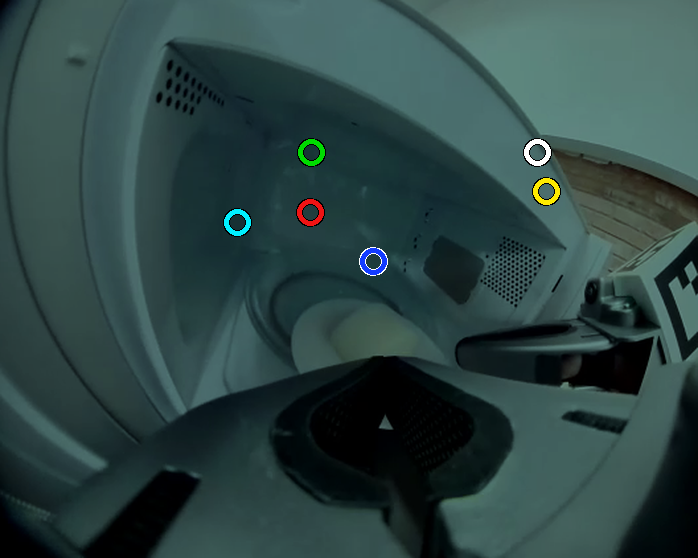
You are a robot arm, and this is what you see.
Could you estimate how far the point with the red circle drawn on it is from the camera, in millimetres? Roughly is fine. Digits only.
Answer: 321
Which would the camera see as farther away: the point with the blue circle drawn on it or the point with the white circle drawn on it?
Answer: point with the blue circle drawn on it
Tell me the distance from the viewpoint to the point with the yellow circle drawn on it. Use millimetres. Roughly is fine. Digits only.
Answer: 76
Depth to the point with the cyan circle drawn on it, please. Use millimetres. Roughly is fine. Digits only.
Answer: 236
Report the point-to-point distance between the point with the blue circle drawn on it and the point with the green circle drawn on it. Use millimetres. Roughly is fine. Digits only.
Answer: 225
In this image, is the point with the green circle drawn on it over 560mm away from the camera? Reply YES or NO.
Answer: NO
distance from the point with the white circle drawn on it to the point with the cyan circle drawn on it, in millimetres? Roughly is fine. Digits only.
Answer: 293
